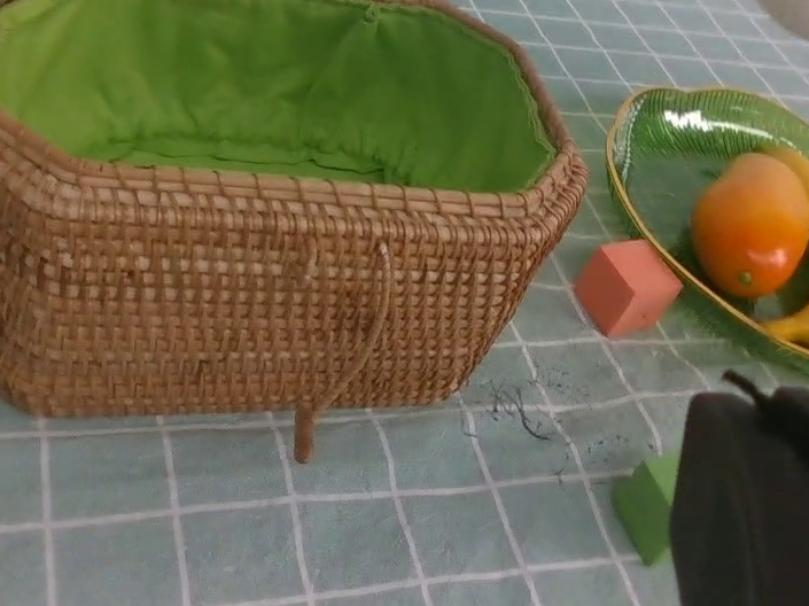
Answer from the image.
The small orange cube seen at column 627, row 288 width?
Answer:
1.9 in
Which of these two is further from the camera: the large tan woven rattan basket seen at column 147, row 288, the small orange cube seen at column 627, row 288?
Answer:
the small orange cube
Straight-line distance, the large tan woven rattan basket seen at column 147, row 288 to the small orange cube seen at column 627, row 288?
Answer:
11.0 in
